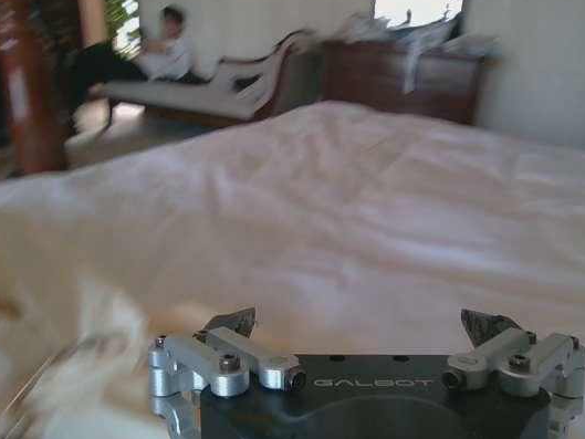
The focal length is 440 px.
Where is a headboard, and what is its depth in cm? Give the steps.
Position in the image: (363, 73)
Edges: (324, 66), (480, 91)
Size in pixels = √((480 - 324)² + (91 - 66)²) = 158 px
Physical size ≈ 114.1 cm
Depth = focal length · physical size / size in pixels = 440 · 114.1 / 158 = 317.7 cm
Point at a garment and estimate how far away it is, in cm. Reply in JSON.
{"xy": [171, 64], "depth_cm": 399.7}
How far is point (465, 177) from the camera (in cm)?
98.9
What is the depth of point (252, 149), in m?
1.01
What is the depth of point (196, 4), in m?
3.97
